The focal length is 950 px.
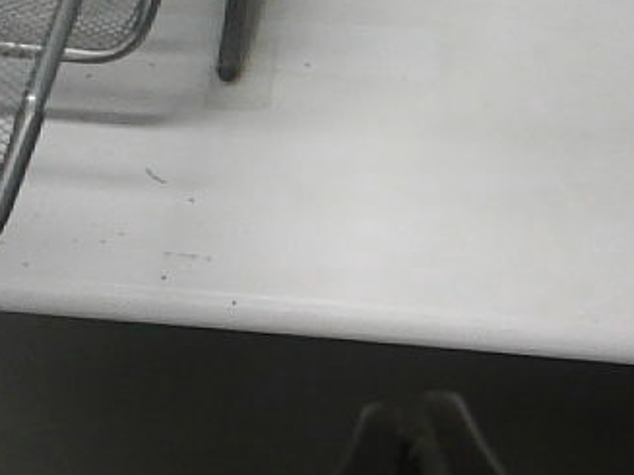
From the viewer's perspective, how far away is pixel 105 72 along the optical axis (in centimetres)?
45.5

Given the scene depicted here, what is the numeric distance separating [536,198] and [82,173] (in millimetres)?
200

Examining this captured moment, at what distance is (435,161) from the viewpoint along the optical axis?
16.55 inches

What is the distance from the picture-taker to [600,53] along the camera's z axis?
1.440 feet

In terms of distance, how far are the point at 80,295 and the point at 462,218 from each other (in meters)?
0.163

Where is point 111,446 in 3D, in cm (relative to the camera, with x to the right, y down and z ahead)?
(-23.6, 24.2, 114.3)

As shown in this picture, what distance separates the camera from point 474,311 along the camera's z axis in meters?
0.387

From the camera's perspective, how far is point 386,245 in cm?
40.4

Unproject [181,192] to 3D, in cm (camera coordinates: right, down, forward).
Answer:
(-5.9, -2.0, 42.4)

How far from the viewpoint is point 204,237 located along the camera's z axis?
0.413 meters

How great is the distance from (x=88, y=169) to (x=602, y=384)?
0.662m

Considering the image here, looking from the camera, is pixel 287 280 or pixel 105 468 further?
pixel 105 468

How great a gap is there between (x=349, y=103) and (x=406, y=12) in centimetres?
5.9

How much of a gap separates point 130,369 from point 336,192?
64.7 centimetres

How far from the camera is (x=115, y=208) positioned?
0.423 meters

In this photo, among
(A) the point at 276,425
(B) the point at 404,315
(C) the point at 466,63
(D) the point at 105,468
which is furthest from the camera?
(D) the point at 105,468

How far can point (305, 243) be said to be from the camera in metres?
0.408

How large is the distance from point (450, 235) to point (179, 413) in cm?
71.4

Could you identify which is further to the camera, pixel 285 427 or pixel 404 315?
pixel 285 427

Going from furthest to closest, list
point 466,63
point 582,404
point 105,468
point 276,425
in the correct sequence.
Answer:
point 105,468 > point 276,425 > point 582,404 > point 466,63

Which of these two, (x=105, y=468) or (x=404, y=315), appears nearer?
(x=404, y=315)

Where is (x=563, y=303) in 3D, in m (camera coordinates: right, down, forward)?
(0.101, 0.027, 0.385)

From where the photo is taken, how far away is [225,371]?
3.240 feet
